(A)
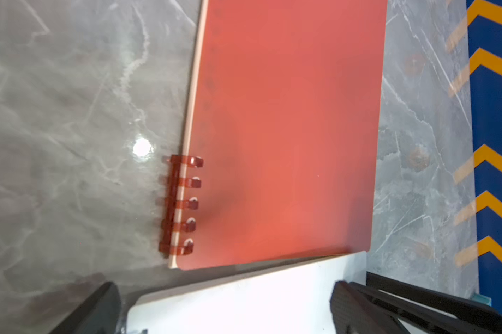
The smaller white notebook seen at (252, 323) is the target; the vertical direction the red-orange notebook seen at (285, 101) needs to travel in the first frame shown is down.
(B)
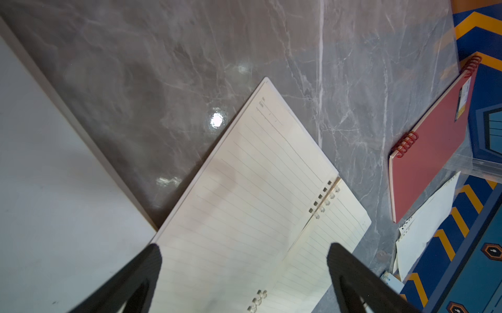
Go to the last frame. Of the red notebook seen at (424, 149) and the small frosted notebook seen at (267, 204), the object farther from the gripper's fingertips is the red notebook.
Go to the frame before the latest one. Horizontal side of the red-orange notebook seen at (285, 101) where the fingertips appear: left
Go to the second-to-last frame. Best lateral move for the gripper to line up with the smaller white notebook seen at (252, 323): right.
